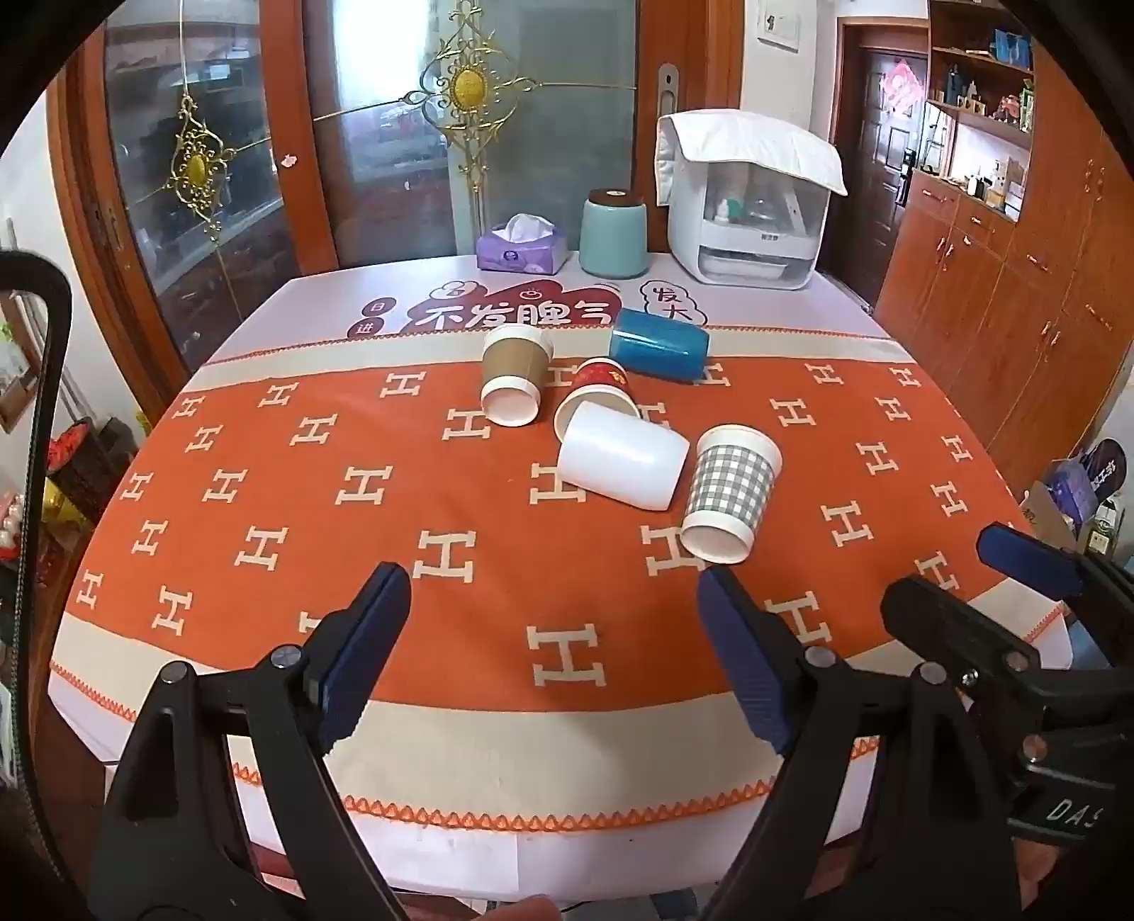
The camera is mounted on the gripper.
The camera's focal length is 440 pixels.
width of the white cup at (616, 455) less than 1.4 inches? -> no
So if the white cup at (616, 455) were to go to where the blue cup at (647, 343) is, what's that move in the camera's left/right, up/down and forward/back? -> right: 2.0 inches, up: 4.5 inches, forward: 4.5 inches
